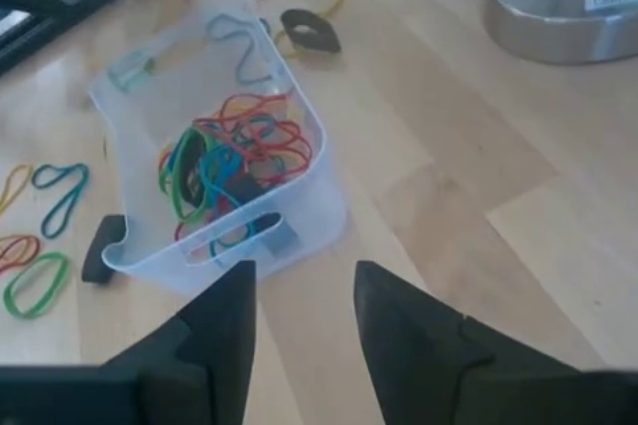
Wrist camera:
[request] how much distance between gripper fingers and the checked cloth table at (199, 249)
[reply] I can't spot any checked cloth table.
